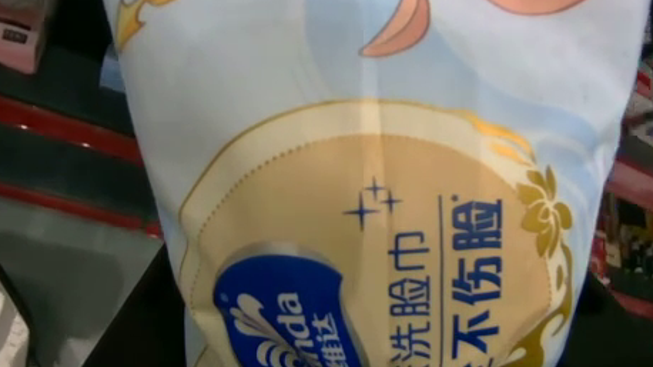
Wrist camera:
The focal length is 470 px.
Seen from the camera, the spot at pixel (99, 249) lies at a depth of 107.4 cm.
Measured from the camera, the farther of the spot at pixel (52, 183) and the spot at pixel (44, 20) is the spot at pixel (52, 183).
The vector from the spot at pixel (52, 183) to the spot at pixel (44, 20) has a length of 43.3 cm.
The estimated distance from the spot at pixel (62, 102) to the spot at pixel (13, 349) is 54.4 cm.
